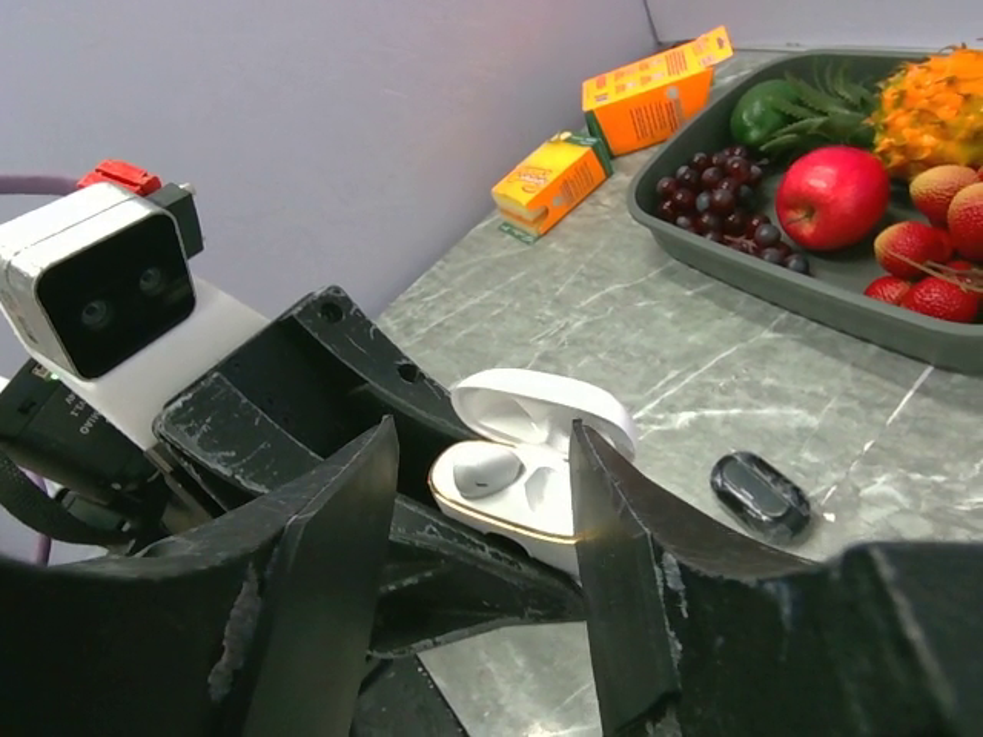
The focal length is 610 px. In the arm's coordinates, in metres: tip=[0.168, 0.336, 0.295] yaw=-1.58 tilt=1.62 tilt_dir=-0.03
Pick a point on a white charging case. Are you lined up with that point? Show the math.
White charging case: pixel (519, 407)
Going straight down, the gripper lands at: (503, 465)
Offset right in the image ≈ 0.005 m
Offset up in the image ≈ 0.016 m
Image right, in the arm's axes = (cos(yaw), sin(yaw)) = (cos(-1.58), sin(-1.58)) = (-0.009, -1.000)
Image up, in the arm's axes = (-sin(yaw), cos(yaw)) = (1.000, -0.009)
Move = offset right × image right + offset up × image up = 0.005 × (-0.009, -1.000) + 0.016 × (1.000, -0.009) = (0.016, -0.005) m
Goal = tip + move = (0.168, 0.336) + (0.016, -0.005) = (0.184, 0.331) m
Length of the move = √(0.016² + (-0.005)²) = 0.017 m
Lined up (within 0.02 m)? 0.017 < 0.02, so yes
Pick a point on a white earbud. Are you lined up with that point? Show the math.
White earbud: pixel (493, 467)
Going straight down, the gripper lands at: (503, 465)
Offset right in the image ≈ -0.003 m
Offset up in the image ≈ 0.000 m
Image right, in the arm's axes = (cos(yaw), sin(yaw)) = (cos(-1.58), sin(-1.58)) = (-0.009, -1.000)
Image up, in the arm's axes = (-sin(yaw), cos(yaw)) = (1.000, -0.009)
Move = offset right × image right + offset up × image up = -0.003 × (-0.009, -1.000) + 0.000 × (1.000, -0.009) = (0.000, 0.003) m
Goal = tip + move = (0.168, 0.336) + (0.000, 0.003) = (0.168, 0.339) m
Length of the move = √(0.000² + 0.003²) = 0.003 m
Lined up (within 0.02 m)? 0.003 < 0.02, so yes
